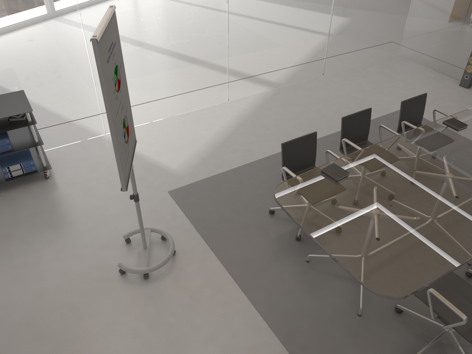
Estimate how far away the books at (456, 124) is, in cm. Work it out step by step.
Edge pixels: (445, 120), (464, 129)
Actual span ≈ 21.8 cm
Span in the image = √((464 - 445)² + (129 - 120)²) = 21 px
Focal length ≈ 410 px
Distance = focal length × actual span / span in the image = 410 × 21.8 / 21 = 425.6 cm
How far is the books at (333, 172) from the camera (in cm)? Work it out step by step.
Edge pixels: (324, 167), (343, 179)
Actual span ≈ 19.8 cm
Span in the image = √((343 - 324)² + (179 - 167)²) = 22 px
Distance = focal length × actual span / span in the image = 410 × 19.8 / 22 = 369.0 cm
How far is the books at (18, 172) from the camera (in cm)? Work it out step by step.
Edge pixels: (4, 175), (35, 166)
Actual span ≈ 35.6 cm
Span in the image = √((35 - 4)² + (175 - 166)²) = 32 px
Distance = focal length × actual span / span in the image = 410 × 35.6 / 32 = 456.1 cm
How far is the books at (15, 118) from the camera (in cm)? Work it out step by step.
Edge pixels: (8, 119), (25, 117)
Actual span ≈ 18.5 cm
Span in the image = √((25 - 8)² + (119 - 117)²) = 17 px
Distance = focal length × actual span / span in the image = 410 × 18.5 / 17 = 446.2 cm
